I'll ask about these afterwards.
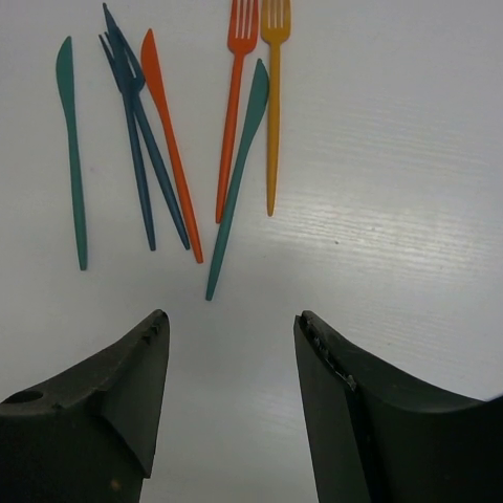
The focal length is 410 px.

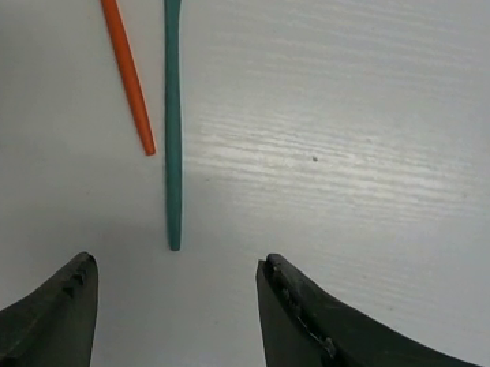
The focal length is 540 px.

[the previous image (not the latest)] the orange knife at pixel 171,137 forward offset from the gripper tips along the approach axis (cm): 20
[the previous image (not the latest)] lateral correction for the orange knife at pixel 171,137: left
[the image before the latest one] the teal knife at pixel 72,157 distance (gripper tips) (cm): 24
